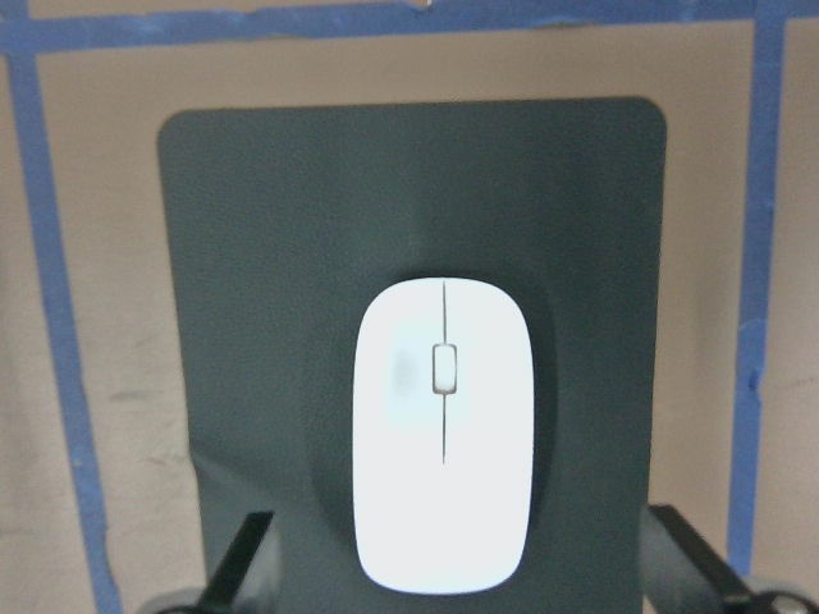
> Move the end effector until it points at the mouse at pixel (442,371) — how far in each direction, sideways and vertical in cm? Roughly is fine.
left 0 centimeters, up 3 centimeters
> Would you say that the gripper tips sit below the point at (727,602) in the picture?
no
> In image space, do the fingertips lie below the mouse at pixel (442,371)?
yes
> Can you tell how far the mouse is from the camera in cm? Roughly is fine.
roughly 19 centimeters
